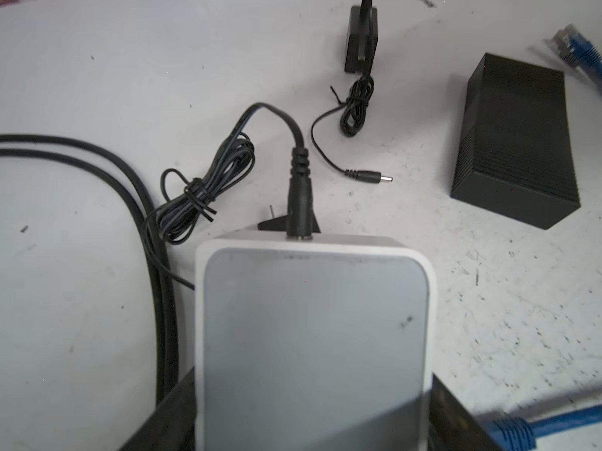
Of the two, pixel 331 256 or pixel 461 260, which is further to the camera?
pixel 461 260

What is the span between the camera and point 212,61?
0.862ft

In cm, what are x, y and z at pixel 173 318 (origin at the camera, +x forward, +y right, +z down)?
(15.0, -7.2, 4.9)

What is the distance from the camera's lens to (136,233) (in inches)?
6.97

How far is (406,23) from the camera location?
0.297 meters

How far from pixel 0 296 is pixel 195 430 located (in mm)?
167

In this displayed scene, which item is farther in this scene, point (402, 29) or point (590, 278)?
point (402, 29)

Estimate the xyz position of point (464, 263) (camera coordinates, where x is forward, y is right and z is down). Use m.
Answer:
(0.167, 0.106, 0.023)

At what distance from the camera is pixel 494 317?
5.99 inches

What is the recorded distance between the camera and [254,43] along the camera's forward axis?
27.7cm

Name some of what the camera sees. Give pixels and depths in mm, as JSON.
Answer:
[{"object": "black plug", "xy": [300, 196], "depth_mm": 84}, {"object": "white switch", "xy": [316, 335], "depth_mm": 74}]

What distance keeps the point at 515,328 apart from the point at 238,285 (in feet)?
0.545

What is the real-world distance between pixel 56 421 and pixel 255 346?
134 millimetres

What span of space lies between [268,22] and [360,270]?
32.5 centimetres

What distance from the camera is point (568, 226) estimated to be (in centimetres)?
17.9

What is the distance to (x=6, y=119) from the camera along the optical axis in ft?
0.741

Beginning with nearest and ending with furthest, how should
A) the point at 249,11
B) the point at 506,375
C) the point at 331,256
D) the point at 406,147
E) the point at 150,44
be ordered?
the point at 331,256 → the point at 506,375 → the point at 406,147 → the point at 150,44 → the point at 249,11

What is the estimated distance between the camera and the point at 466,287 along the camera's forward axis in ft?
0.525
